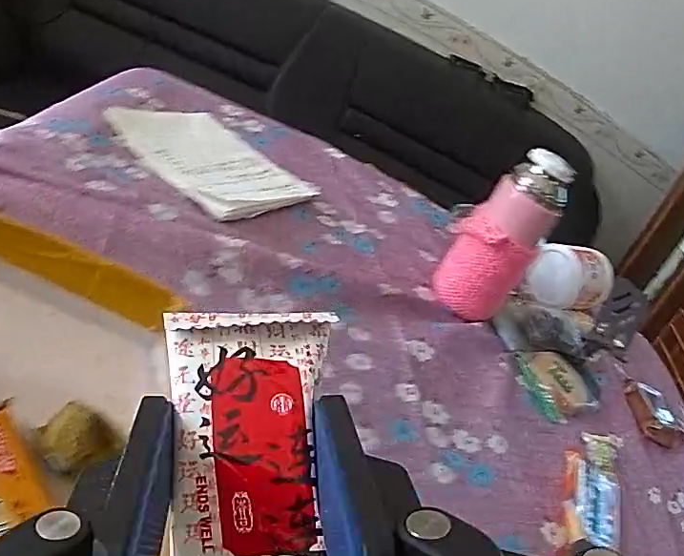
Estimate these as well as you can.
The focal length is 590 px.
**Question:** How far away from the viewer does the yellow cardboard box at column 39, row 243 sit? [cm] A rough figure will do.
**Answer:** Roughly 31 cm

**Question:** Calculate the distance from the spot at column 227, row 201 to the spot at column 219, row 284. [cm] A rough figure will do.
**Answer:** Roughly 11 cm

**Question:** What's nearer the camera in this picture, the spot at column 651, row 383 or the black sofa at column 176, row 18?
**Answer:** The spot at column 651, row 383

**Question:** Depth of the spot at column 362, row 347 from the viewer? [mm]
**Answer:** Roughly 467 mm

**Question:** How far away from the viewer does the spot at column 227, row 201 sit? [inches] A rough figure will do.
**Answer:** Roughly 20 in

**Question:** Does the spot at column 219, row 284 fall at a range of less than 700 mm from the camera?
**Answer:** Yes

